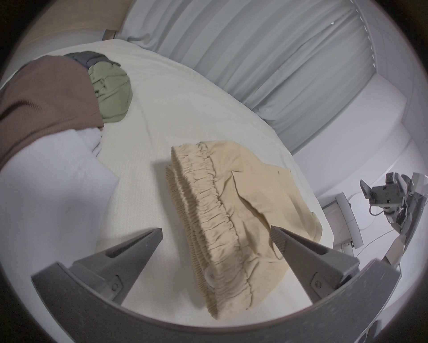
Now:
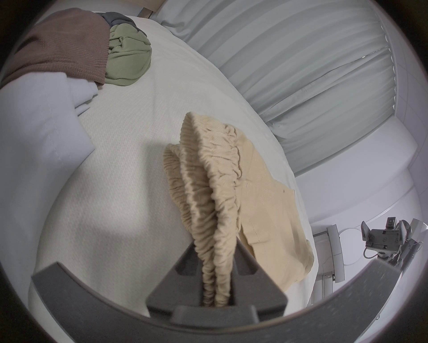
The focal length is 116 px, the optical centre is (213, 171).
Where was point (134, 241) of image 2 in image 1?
[163, 235]
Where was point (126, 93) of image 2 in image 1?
[123, 127]
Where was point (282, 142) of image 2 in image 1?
[273, 124]
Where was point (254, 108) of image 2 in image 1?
[237, 99]
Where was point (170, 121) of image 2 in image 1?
[165, 141]
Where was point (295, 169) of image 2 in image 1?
[292, 147]
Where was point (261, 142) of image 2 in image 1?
[249, 132]
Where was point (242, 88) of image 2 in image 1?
[221, 82]
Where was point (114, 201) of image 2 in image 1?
[143, 211]
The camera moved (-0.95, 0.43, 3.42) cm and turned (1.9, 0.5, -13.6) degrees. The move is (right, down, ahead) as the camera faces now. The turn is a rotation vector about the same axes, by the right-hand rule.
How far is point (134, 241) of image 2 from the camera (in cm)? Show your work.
In image 1: (163, 235)
Lens distortion: too large to triangulate
Depth ≈ 5.8 cm
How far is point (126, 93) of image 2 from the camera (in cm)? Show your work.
In image 1: (123, 127)
Lens distortion: too large to triangulate
Depth ≈ 9.6 cm
